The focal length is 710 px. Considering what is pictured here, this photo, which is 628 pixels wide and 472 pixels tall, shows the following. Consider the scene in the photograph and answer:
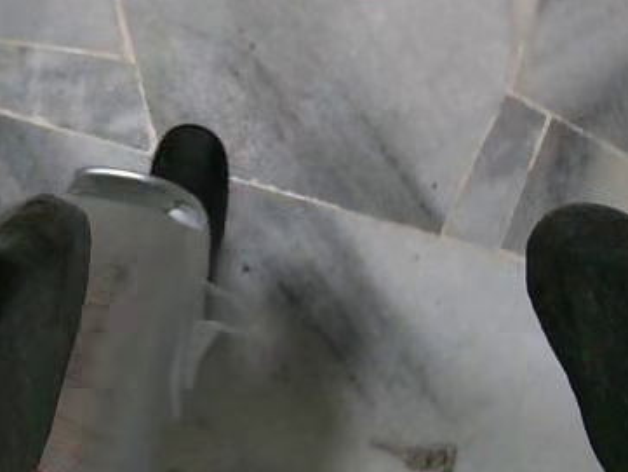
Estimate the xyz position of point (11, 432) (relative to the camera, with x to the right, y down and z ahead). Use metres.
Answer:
(-0.032, 0.021, 0.073)

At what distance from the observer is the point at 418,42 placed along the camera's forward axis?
2.035 ft

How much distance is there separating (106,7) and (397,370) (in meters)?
0.410

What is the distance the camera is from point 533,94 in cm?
63.7

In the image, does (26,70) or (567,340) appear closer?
(567,340)

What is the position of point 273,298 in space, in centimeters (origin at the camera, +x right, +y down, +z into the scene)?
(-3.6, 5.4, 62.9)

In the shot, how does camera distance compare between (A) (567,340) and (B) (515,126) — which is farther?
(B) (515,126)

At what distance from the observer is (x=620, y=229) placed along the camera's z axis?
0.092 meters

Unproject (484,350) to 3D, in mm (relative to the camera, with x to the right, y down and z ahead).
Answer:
(151, 101, 656)

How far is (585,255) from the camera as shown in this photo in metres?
0.091

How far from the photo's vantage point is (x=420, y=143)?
2.067ft

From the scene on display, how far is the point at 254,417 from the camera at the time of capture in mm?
638

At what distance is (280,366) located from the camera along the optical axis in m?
0.636

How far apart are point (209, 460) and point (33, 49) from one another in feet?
1.295

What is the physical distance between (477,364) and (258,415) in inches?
7.92

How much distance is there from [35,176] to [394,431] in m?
0.390

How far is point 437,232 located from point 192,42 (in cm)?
27.3

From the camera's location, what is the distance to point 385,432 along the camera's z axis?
654 mm

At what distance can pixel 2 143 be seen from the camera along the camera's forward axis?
0.593m

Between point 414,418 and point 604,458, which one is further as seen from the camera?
point 414,418

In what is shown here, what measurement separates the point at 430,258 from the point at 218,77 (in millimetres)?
247
